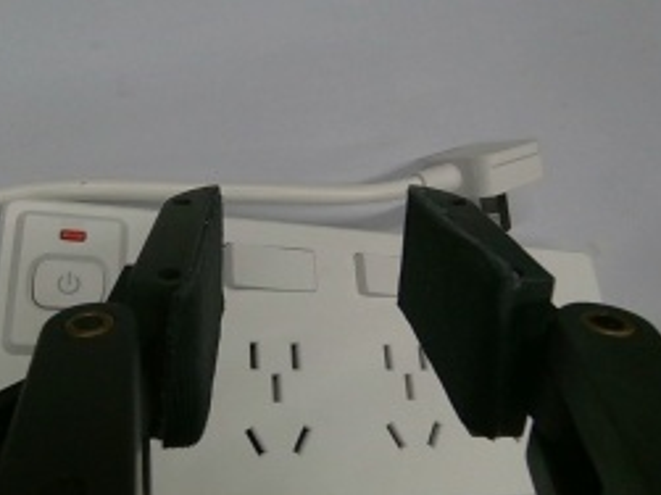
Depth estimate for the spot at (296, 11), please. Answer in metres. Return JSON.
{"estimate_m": 0.245}
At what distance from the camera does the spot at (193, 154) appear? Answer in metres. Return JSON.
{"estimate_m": 0.203}
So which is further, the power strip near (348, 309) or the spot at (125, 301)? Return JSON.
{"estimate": "power strip near (348, 309)"}
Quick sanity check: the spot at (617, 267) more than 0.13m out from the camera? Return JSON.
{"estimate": true}
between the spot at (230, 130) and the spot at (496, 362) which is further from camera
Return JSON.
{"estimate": "spot at (230, 130)"}
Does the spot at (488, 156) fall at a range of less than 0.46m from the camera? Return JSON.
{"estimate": true}
